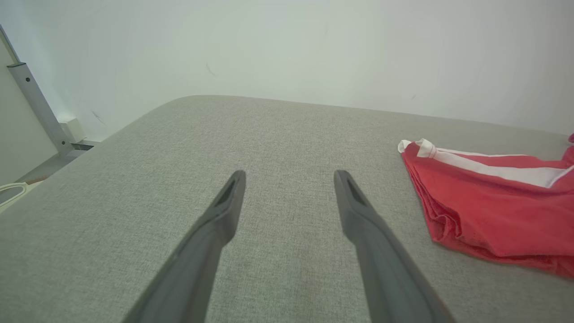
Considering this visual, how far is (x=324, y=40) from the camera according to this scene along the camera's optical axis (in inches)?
22.07

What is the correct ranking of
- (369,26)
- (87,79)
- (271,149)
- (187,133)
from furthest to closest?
(87,79)
(369,26)
(187,133)
(271,149)

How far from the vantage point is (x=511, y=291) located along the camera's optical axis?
0.562 feet

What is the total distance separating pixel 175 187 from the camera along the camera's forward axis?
0.809 ft

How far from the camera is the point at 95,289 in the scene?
16.7 cm

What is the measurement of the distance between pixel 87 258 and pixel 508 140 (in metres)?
0.620

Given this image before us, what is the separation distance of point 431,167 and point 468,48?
487 millimetres

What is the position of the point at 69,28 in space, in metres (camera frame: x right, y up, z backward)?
(-0.656, 0.432, -0.611)

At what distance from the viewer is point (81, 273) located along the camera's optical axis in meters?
0.175

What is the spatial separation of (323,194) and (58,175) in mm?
344

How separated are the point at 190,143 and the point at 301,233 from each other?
211 mm

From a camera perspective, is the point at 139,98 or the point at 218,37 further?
the point at 139,98

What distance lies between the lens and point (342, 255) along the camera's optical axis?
0.636 feet

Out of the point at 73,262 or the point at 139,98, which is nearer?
the point at 73,262

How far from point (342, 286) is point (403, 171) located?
170mm

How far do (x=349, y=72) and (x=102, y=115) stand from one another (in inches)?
33.90

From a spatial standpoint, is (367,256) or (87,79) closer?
(367,256)

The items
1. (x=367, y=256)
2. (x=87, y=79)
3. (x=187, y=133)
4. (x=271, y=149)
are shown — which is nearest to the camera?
(x=367, y=256)

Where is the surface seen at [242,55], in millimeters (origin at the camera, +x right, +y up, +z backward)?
(-123, 324, -604)

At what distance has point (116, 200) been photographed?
0.232m

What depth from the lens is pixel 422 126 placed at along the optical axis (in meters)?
0.393

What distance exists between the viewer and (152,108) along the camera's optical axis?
728 mm

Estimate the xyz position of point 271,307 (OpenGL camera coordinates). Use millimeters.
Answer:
(-12, -105, -164)
